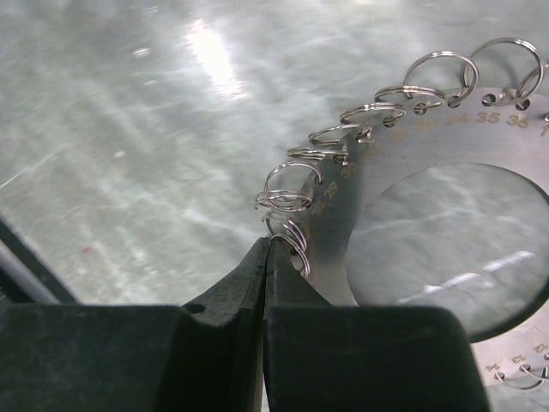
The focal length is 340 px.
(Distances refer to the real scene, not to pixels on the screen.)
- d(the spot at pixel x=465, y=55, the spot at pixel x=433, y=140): 0.030 metres.
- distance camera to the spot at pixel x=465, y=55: 0.115 metres.
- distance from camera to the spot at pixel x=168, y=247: 0.164 metres.
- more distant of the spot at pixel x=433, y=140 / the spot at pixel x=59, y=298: The spot at pixel x=59, y=298.
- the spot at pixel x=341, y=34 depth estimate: 0.118 metres.
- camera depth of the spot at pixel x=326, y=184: 0.135 metres.
